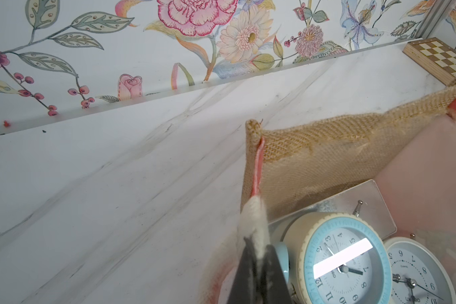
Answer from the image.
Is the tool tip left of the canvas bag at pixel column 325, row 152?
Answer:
Yes
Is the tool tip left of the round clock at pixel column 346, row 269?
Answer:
Yes
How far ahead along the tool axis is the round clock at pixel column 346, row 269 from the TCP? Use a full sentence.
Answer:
Counting only the direction the gripper points, the round clock at pixel column 346, row 269 is ahead of the jaw tips by 52 mm.
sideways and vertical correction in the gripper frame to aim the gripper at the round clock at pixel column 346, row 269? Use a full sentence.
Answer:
The gripper should go 68 mm to the right and 85 mm down.
